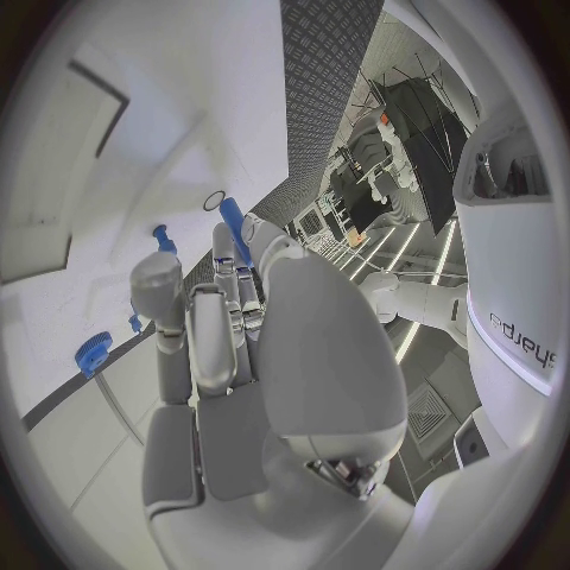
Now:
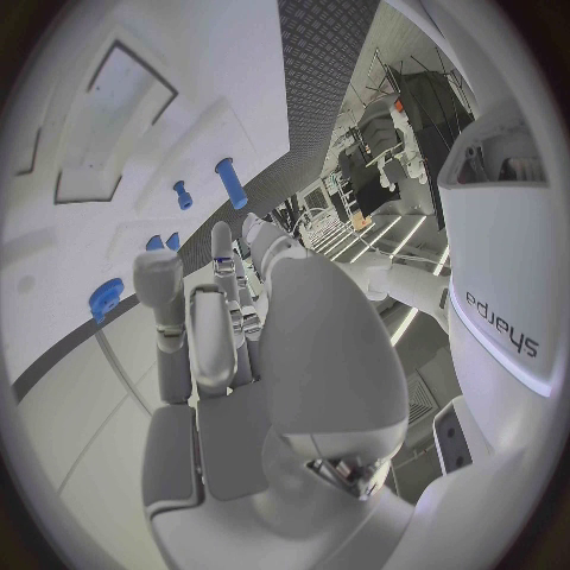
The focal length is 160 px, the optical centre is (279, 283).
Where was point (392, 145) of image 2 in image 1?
[381, 159]
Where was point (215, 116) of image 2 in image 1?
[198, 139]
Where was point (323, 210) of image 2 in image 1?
[318, 232]
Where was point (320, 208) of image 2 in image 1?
[315, 230]
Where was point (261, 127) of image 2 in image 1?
[257, 151]
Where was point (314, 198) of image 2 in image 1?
[309, 221]
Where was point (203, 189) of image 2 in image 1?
[190, 232]
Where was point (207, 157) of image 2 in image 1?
[192, 193]
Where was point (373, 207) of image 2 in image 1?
[367, 222]
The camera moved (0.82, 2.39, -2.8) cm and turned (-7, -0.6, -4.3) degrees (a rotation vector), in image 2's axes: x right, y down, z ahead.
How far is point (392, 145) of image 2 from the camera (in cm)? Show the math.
Same point in image 1: (381, 159)
Lens distortion: too large to triangulate
Depth by eye ≈ 108.1 cm
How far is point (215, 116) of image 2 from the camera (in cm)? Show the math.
Same point in image 1: (198, 139)
Lens distortion: too large to triangulate
Depth by eye ≈ 8.8 cm
